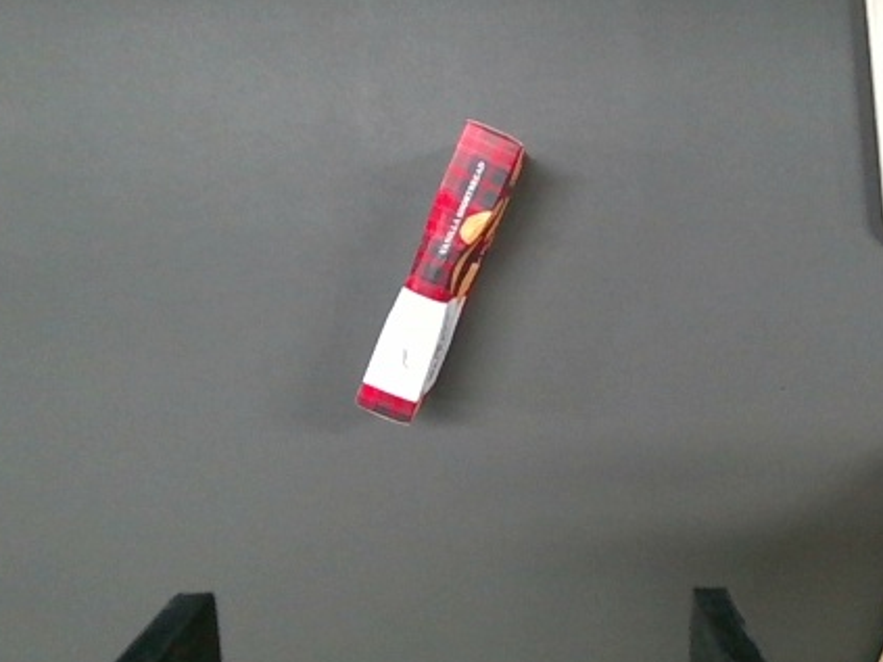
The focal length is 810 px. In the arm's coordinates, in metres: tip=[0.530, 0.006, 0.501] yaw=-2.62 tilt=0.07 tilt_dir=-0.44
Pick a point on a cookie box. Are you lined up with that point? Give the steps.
Cookie box: at (443, 268)
Spot straight below the gripper: (514, 333)
Error right in the image: about -0.044 m
Error up in the image: about 0.055 m
Image right, in the arm's axes = (cos(yaw), sin(yaw)) = (cos(-2.62), sin(-2.62)) = (-0.867, -0.498)
Image up, in the arm's axes = (-sin(yaw), cos(yaw)) = (0.498, -0.867)
Move = error right * image right + error up * image up = -0.044 * (-0.867, -0.498) + 0.055 * (0.498, -0.867) = (0.066, -0.026) m
New position = tip + move = (0.530, 0.006) + (0.066, -0.026) = (0.596, -0.020) m
Distance to move = sqrt(0.066^2 + (-0.026)^2) = 0.071 m
Lined up (within 0.02 m)? 0.071 >= 0.02, so no
